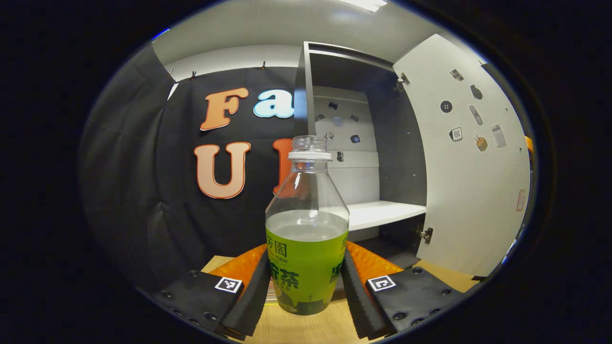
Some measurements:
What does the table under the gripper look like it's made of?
Light-coloured wood
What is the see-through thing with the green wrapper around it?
It's a drink bottle with a green label.
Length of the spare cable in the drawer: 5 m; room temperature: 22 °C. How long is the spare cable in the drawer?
The spare cable in the drawer is 5 m long.
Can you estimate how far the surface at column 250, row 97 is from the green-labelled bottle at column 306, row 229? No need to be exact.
~22 inches
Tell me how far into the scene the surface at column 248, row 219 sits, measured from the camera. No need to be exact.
~18 inches
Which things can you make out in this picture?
A bottle, gripper fingers, an open cabinet, big letters, a dark curtain, a table
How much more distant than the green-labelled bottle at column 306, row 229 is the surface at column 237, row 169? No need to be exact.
~14 inches
